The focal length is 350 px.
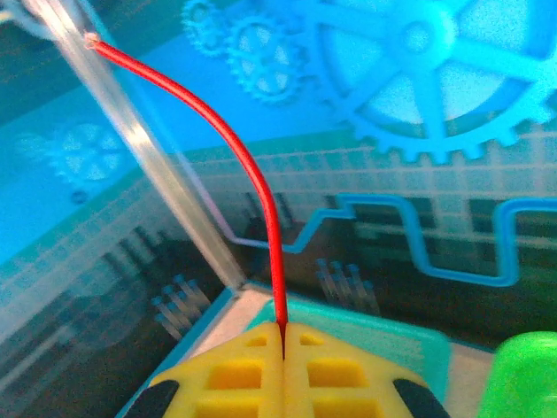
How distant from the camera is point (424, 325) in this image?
625mm

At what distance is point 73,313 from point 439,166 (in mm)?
718

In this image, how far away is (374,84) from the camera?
39.8 cm

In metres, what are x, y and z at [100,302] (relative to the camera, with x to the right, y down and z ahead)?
(-0.378, 0.198, 0.729)

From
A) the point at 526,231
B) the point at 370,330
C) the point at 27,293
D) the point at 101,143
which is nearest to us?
the point at 526,231

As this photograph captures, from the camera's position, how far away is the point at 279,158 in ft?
1.880

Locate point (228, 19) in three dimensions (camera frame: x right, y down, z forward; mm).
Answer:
(-65, -251, 458)

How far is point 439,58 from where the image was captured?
342 mm

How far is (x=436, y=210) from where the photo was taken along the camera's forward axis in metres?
0.456

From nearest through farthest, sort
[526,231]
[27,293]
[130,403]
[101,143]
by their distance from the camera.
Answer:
[526,231] < [27,293] < [101,143] < [130,403]

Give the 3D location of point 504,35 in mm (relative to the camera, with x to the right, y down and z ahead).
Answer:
(197, -151, 301)

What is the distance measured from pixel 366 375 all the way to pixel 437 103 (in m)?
0.370

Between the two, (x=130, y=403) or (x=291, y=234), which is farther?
(x=130, y=403)

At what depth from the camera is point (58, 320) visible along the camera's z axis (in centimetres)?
67.3

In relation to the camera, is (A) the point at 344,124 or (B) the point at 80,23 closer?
(A) the point at 344,124

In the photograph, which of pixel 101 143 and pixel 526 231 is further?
pixel 101 143

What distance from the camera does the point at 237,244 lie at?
0.868 m

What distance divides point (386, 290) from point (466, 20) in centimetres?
45.1

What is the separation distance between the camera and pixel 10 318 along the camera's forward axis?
617mm

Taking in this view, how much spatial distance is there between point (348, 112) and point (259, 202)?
0.305 meters

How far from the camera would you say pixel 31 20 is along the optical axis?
62.3 cm

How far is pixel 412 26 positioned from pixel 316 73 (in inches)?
5.01

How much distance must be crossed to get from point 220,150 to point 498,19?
1.544 ft
